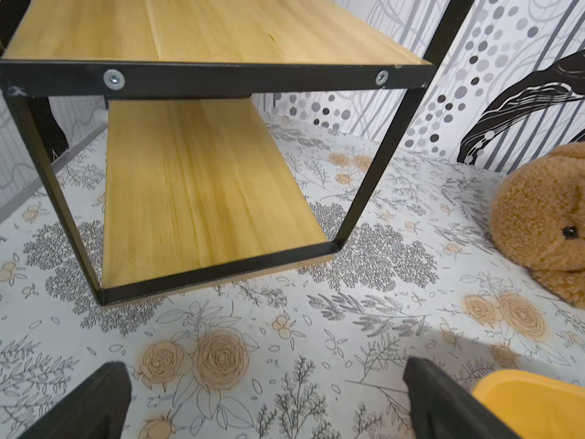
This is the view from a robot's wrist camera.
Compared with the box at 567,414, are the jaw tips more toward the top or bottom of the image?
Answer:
top
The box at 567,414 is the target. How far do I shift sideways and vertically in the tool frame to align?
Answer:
0.183 meters right, 0.098 meters down
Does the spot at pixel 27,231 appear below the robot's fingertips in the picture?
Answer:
no
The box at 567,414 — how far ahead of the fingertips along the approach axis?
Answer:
0.043 meters
